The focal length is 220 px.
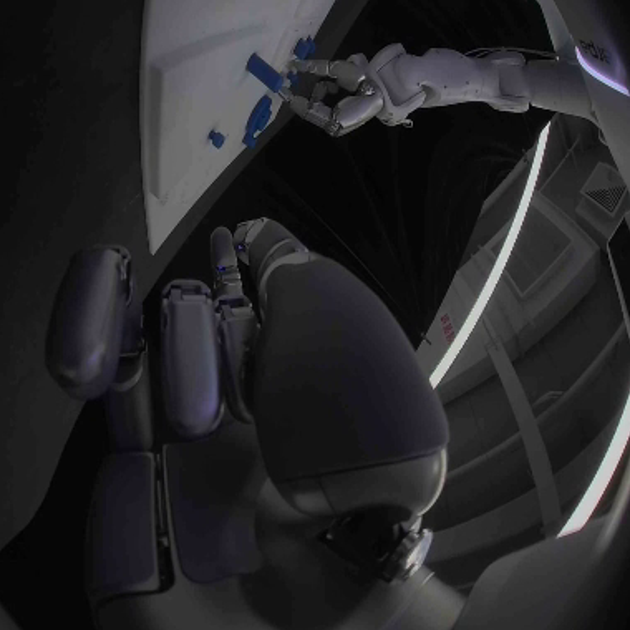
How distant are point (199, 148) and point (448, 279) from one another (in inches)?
56.99

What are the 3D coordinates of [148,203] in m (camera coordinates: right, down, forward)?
(-0.145, -0.077, 0.149)

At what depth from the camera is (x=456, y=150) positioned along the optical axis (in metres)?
0.909

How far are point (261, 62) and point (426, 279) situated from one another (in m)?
1.231

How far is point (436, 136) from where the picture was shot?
846 millimetres

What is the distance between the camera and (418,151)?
84.6 cm

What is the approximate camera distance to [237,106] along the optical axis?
0.194 meters

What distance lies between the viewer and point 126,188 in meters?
0.115

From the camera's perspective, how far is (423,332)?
1350mm

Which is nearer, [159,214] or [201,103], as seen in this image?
[201,103]

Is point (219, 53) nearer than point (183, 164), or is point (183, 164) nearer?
point (219, 53)

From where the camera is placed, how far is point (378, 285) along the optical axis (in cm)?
106.2

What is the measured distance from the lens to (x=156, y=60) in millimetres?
65

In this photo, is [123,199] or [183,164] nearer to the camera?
[123,199]

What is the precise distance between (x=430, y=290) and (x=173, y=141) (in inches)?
53.28

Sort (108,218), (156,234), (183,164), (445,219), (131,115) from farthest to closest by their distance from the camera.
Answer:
(445,219) > (156,234) > (183,164) > (108,218) > (131,115)

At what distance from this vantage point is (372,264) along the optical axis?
995mm

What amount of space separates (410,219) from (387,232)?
141mm

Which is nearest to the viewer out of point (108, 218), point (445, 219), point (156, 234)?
point (108, 218)

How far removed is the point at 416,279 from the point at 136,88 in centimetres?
125.4

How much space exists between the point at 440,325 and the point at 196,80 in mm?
3146

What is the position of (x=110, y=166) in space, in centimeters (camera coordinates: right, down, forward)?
(-12.6, -7.3, 8.7)

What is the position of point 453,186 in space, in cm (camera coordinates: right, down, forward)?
(75.2, -51.1, 99.4)
